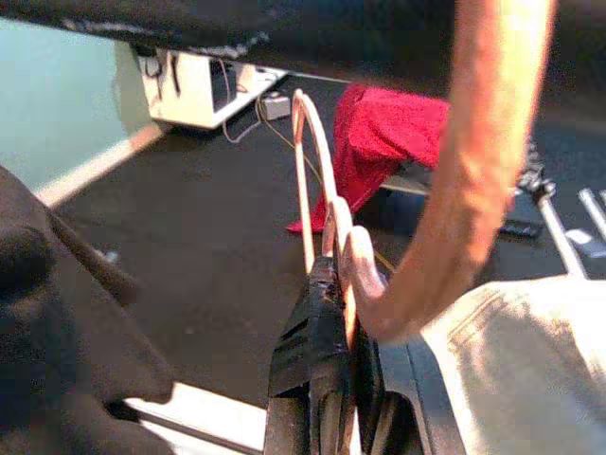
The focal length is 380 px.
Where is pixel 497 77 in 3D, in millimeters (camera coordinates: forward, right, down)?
(74, 38, -28)

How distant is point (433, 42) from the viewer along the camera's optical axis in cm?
7.9

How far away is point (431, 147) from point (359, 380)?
1.025 metres

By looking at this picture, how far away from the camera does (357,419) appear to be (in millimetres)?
73

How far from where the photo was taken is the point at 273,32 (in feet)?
0.276

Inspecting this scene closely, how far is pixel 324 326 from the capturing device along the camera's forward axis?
75 millimetres

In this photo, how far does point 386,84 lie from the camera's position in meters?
0.090

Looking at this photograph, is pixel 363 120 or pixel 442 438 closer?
pixel 442 438

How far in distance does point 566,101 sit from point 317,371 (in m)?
0.077

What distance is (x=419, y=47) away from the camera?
3.16 inches

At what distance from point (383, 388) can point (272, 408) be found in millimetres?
23

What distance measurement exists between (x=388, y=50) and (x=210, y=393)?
929mm

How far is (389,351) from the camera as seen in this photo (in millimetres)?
68

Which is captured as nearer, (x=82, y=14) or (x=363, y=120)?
(x=82, y=14)

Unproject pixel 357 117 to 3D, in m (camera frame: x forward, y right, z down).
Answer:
(1.090, 0.155, -0.301)

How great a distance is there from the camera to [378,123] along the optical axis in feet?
3.463

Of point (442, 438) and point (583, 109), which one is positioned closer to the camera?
point (442, 438)

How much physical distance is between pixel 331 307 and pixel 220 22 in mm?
67

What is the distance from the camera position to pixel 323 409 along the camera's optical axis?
0.064m

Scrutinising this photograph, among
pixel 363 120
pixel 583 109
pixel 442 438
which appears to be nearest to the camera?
pixel 442 438

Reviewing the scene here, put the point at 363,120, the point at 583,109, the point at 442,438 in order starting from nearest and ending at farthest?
1. the point at 442,438
2. the point at 583,109
3. the point at 363,120

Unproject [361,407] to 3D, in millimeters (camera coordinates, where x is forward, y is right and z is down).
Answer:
(72, 11, 35)

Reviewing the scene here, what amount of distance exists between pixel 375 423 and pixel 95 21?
104mm
